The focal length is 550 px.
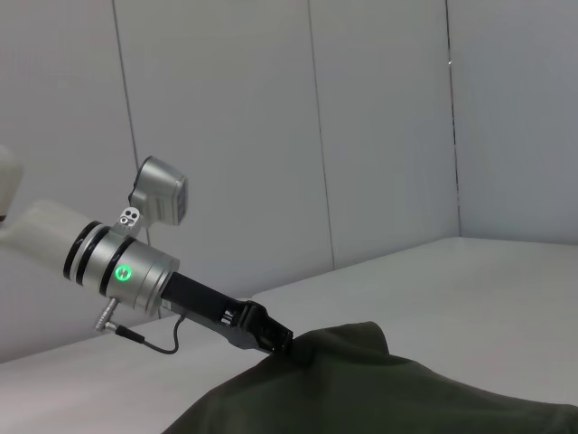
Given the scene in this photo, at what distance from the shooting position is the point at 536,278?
906 millimetres

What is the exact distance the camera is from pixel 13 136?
0.789 meters

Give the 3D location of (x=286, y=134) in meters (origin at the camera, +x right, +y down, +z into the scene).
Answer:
(-0.015, -0.163, 1.047)

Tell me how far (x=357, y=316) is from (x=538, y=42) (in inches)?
26.42

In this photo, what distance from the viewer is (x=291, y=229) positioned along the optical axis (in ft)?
3.517

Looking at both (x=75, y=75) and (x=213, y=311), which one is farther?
(x=75, y=75)

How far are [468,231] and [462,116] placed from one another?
0.270 m

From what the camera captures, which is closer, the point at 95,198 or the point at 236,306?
the point at 236,306

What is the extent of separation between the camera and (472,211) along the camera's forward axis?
1278 millimetres

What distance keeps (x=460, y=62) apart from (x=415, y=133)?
18.6cm

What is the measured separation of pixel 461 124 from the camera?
4.142 ft

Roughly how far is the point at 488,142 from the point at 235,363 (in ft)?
2.640

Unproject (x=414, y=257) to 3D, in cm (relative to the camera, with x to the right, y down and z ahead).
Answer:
(25.5, 8.0, 116.0)

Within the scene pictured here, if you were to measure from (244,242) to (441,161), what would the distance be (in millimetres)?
540

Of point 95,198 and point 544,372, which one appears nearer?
point 544,372

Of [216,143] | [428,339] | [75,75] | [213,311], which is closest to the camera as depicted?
[213,311]

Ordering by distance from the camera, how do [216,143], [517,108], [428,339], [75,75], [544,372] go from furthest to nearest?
[517,108], [216,143], [75,75], [428,339], [544,372]

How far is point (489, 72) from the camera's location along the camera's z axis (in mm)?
1176

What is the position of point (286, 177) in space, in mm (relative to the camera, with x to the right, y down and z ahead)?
(-15, -81, 1056)

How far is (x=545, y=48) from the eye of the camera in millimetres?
1063

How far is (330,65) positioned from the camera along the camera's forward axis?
42.85 inches

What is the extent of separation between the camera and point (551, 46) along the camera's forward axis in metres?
1.054

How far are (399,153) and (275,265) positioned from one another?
38.7 centimetres
